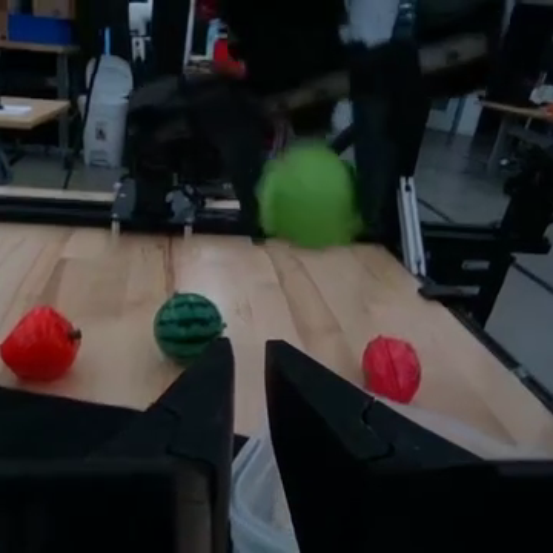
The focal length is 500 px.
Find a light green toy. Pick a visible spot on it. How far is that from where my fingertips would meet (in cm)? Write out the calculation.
Where the fingertips would meet: pixel (252, 369), depth ≈ 11.0 cm
Light green toy: pixel (306, 194), depth ≈ 21.8 cm
Forward = object depth - fingertip depth = 21.8 - 11.0 = 10.8 cm
Right of the fingertips ≈ 3.4 cm
Down from the fingertips ≈ -5.7 cm
Straight-line distance = √(forward² + right² + down²) = √(10.8² + 3.4² + (-5.7)²) = 12.7 cm
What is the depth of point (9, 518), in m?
0.035
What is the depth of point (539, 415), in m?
0.433
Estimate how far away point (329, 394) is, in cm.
7.8
